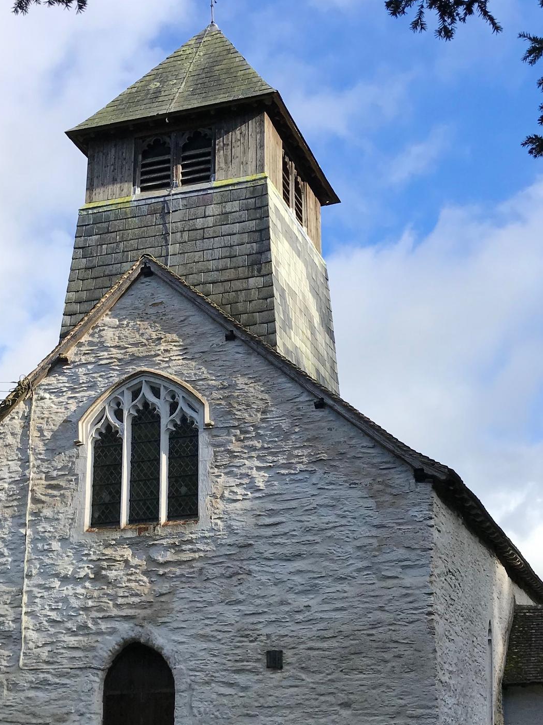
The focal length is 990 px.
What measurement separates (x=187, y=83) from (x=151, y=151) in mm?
1934

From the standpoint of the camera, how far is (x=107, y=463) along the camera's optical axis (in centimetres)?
1700

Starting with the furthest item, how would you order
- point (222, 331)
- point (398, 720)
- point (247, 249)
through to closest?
point (247, 249) > point (222, 331) > point (398, 720)

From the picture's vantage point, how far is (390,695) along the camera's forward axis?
14.0 m

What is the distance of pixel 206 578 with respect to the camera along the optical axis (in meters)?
15.5

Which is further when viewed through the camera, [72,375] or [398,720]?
[72,375]

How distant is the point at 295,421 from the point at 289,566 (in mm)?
2294

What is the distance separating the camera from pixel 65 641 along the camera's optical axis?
52.0ft

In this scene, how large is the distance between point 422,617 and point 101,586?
5.25m

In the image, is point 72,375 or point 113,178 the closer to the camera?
point 72,375

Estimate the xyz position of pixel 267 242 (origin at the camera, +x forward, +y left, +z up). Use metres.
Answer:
(19.93, 0.09, 2.39)

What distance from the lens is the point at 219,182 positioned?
21022mm

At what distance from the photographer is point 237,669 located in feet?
48.6

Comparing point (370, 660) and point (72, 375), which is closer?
point (370, 660)

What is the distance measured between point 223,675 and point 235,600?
1.13 metres

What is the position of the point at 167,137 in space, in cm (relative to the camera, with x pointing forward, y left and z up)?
(2208, 229, 495)

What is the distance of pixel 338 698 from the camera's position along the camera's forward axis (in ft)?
46.7

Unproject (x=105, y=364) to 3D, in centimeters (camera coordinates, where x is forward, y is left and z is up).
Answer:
(1747, 293, -5)

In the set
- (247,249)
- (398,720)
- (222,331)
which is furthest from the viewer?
(247,249)

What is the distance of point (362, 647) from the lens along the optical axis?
14.3 metres

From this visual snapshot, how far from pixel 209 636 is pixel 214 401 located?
12.5 ft

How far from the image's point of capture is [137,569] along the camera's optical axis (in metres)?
15.9

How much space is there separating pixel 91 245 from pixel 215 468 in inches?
288
